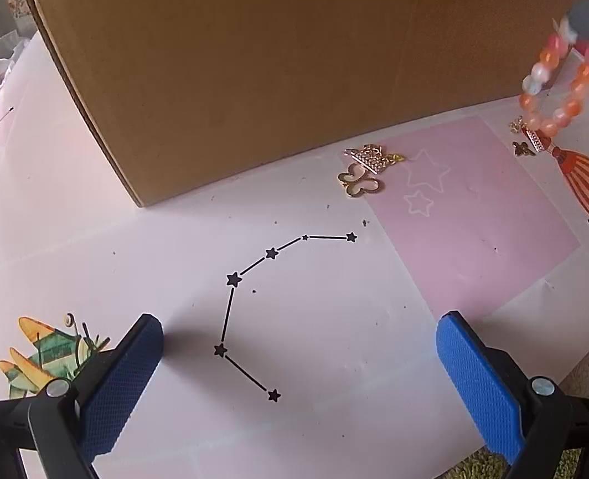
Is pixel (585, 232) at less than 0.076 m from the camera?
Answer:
nope
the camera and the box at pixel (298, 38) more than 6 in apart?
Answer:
nope
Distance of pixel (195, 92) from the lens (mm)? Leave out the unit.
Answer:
104
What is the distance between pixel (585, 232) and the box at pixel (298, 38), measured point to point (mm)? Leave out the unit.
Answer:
169
